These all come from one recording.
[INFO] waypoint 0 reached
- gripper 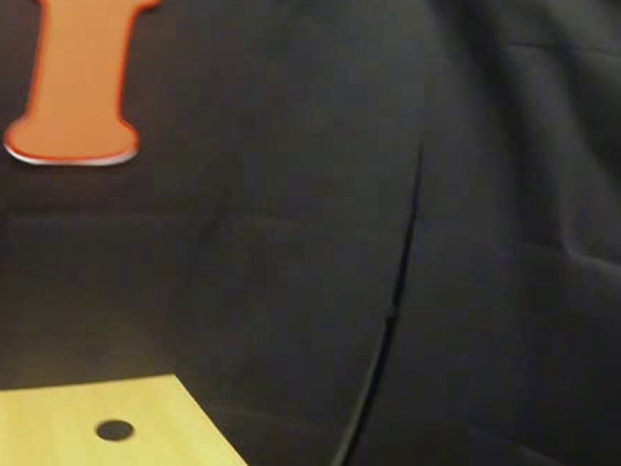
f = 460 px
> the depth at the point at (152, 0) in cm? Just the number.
47.9
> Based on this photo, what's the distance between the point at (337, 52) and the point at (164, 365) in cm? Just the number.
62.7
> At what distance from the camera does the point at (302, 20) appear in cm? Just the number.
60.6
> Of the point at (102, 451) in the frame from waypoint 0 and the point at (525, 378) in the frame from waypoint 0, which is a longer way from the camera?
point at (525, 378) in the frame from waypoint 0
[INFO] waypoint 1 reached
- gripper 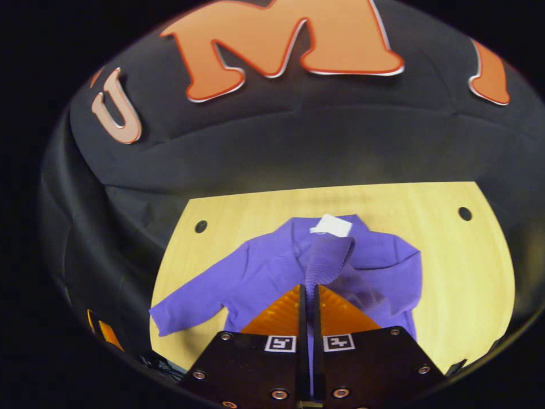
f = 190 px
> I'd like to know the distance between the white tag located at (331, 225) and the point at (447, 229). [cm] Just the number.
33.3
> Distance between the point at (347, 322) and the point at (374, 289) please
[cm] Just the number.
27.8
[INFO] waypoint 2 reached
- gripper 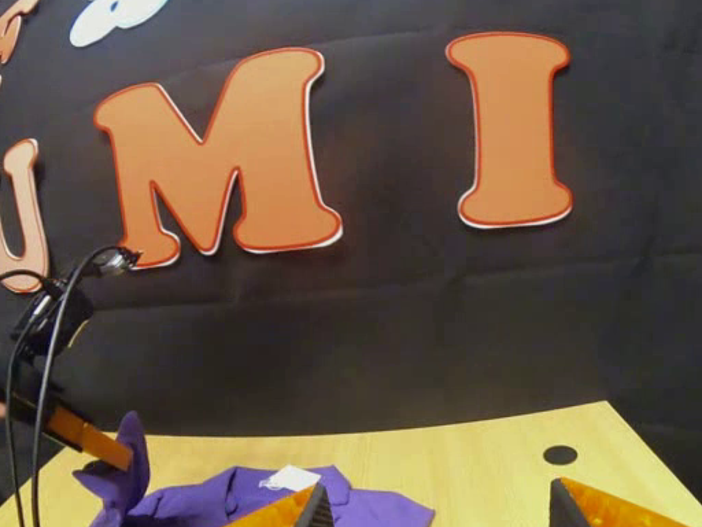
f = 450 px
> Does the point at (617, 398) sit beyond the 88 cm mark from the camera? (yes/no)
No.
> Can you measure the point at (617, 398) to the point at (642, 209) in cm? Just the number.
40.3
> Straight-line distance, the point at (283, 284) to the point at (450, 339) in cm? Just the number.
26.3
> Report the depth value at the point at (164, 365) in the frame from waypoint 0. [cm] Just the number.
68.1
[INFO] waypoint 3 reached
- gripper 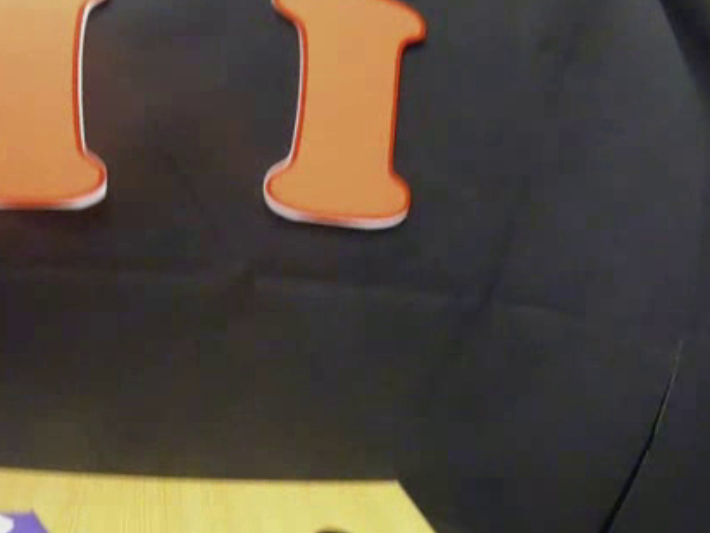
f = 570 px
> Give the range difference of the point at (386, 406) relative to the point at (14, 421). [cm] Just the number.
16.1
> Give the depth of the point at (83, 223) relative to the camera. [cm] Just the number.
49.7
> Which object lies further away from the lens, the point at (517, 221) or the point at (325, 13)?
point at (517, 221)
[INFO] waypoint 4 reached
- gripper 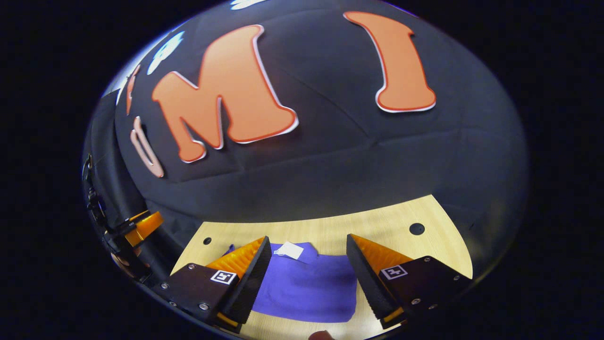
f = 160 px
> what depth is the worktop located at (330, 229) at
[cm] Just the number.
48.4
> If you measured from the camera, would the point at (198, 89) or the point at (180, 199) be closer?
point at (198, 89)
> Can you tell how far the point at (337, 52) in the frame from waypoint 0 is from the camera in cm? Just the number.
64.7
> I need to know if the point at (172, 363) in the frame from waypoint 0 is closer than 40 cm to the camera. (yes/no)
No.
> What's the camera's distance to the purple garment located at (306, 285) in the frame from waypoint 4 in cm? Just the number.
28.8
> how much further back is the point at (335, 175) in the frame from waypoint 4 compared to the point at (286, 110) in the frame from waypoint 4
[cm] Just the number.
11.9
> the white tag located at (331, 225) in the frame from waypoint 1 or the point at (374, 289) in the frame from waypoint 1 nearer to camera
point at (374, 289) in the frame from waypoint 1
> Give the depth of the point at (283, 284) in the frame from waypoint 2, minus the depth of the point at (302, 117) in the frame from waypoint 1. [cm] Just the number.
32.1
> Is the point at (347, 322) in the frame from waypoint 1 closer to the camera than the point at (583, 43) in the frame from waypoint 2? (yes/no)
Yes.
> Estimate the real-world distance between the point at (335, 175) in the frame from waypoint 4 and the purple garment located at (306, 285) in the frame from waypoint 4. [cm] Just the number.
33.7
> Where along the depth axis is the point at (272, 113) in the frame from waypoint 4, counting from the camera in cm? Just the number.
26.0
